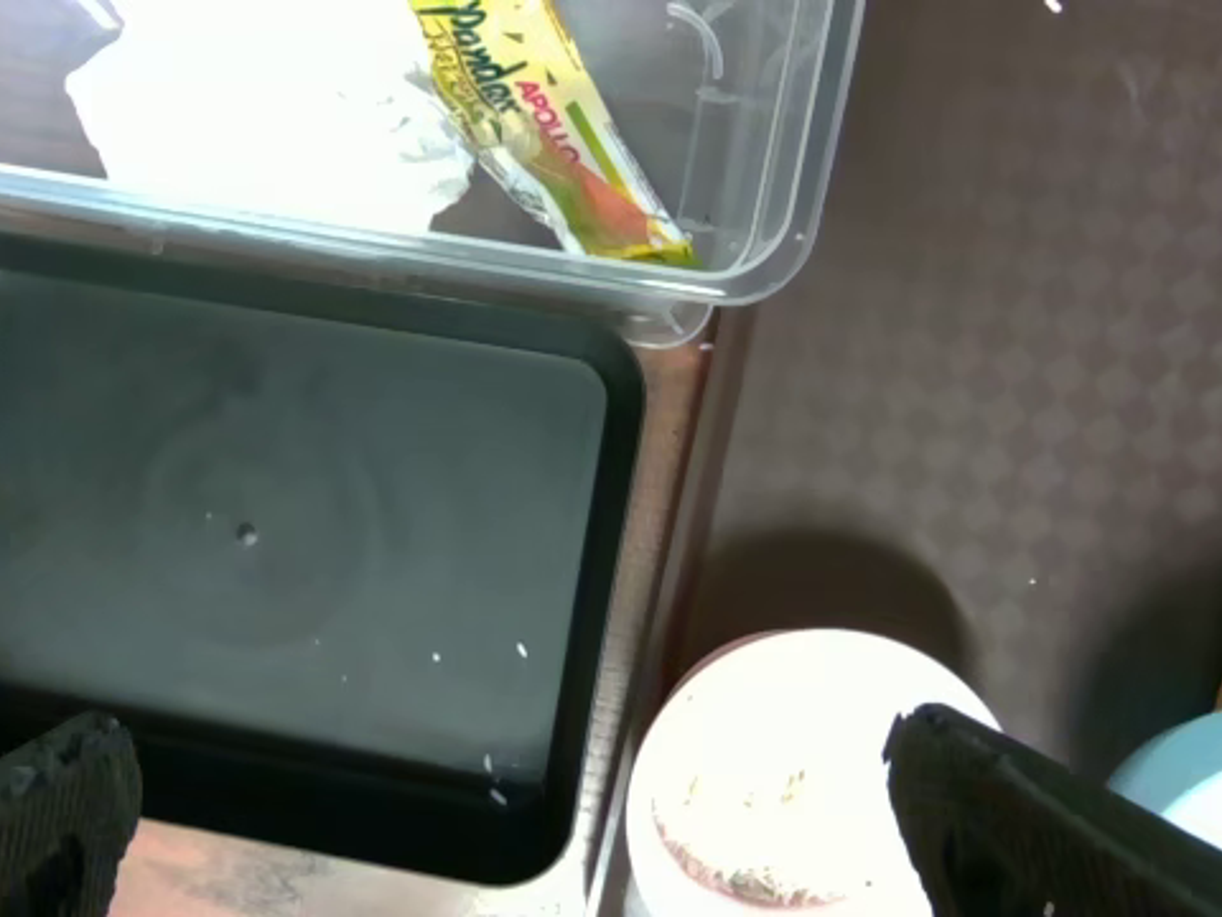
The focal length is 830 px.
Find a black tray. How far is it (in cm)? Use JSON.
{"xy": [225, 497], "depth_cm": 31.0}
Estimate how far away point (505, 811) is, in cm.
30.3
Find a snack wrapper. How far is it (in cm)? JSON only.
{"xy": [518, 92], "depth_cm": 27.6}
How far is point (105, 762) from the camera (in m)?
0.093
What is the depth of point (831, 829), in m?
0.281
